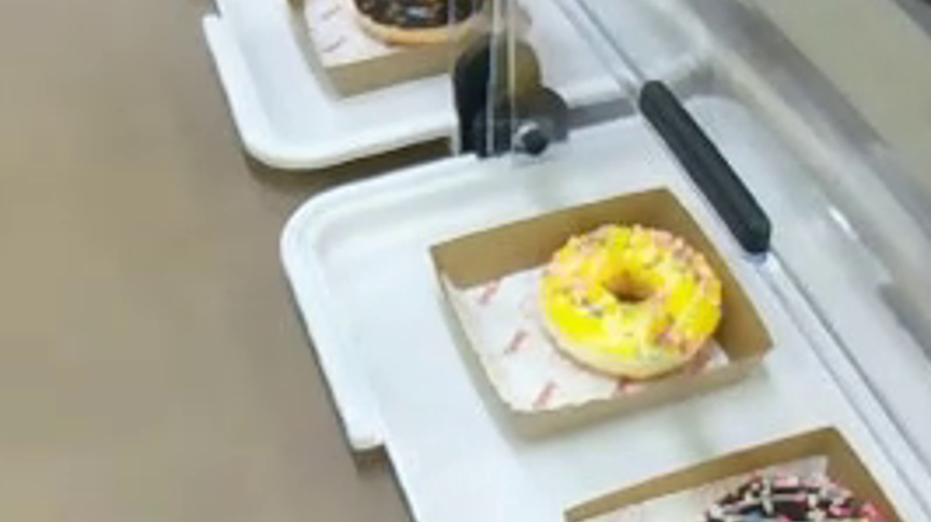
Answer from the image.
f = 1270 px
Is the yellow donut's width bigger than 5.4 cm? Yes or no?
yes
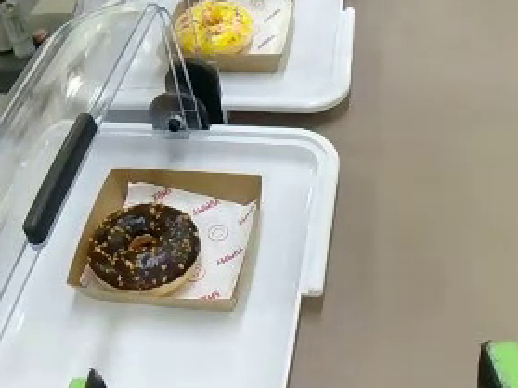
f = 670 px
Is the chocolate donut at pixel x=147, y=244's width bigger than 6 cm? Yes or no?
yes
